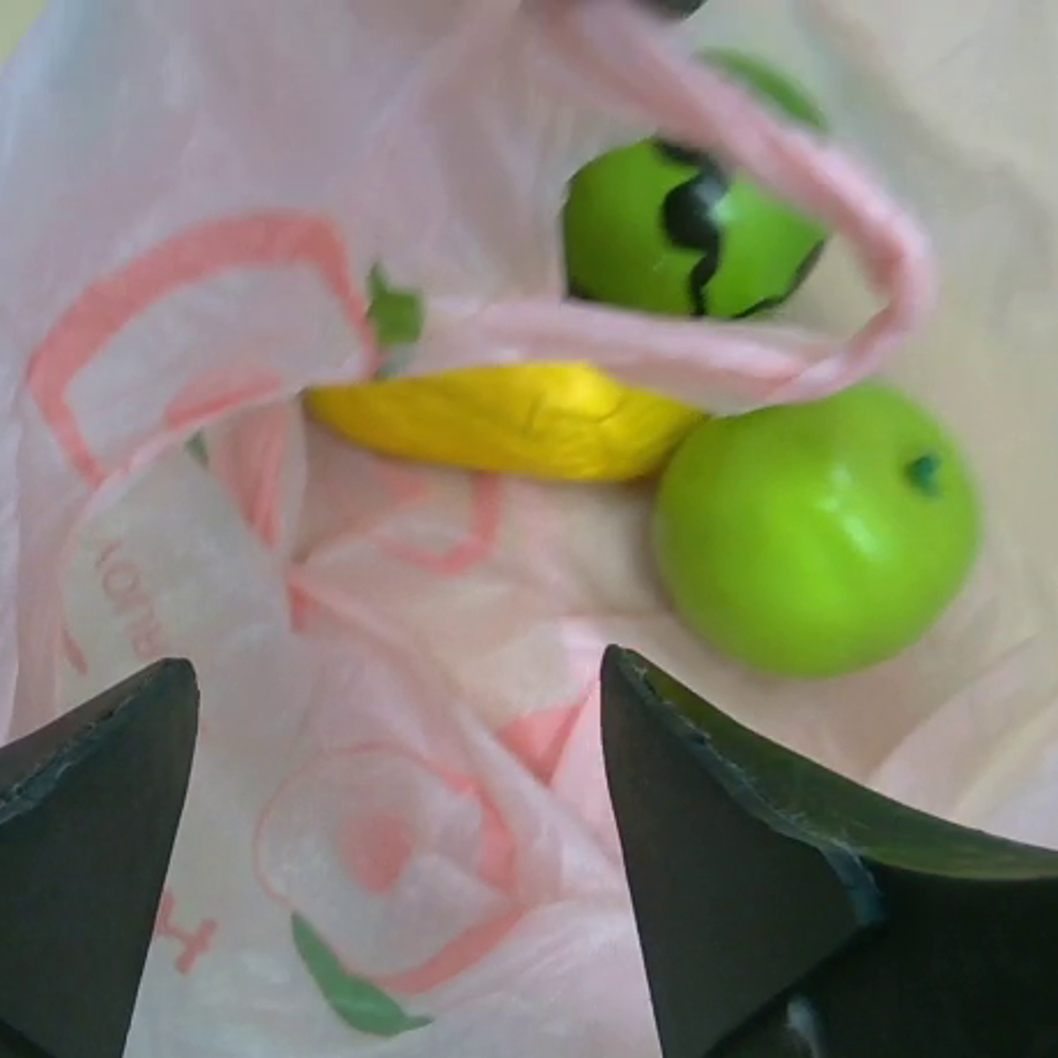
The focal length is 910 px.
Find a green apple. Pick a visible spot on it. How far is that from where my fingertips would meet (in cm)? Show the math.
Where the fingertips would meet: pixel (395, 677), depth: about 14.9 cm
Green apple: pixel (815, 523), depth: about 23.3 cm
Ahead = object depth - fingertip depth = 23.3 - 14.9 = 8.4 cm
Right of the fingertips: about 10.5 cm
Down from the fingertips: about -2.8 cm
Distance = sqrt(ahead^2 + right^2 + down^2) = sqrt(8.4^2 + 10.5^2 + (-2.8)^2) = 13.7 cm
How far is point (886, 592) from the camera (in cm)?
23.0
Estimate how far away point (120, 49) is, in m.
0.147
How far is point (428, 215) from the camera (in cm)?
18.0
